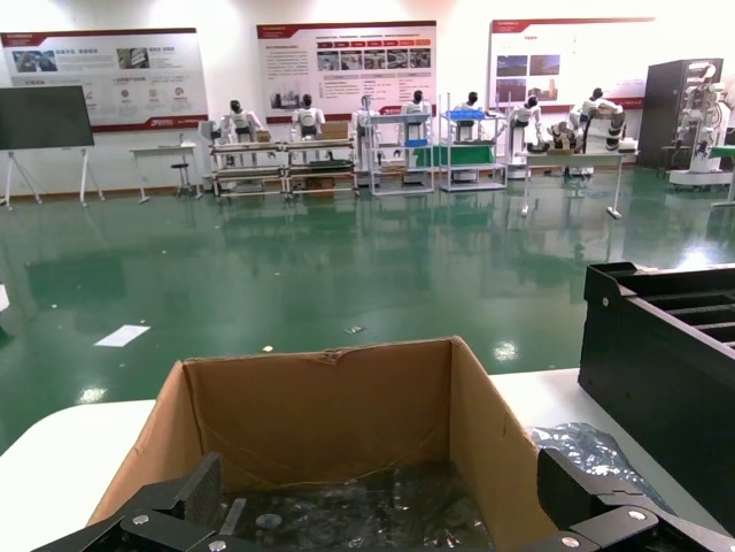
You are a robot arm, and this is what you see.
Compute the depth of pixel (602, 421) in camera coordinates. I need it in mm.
about 518 mm
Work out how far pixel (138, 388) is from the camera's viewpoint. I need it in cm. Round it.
about 205 cm
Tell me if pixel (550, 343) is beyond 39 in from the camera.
yep
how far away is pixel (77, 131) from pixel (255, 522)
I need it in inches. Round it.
about 269 in
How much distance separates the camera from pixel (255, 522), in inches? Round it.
about 15 in
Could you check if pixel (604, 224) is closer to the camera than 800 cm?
yep
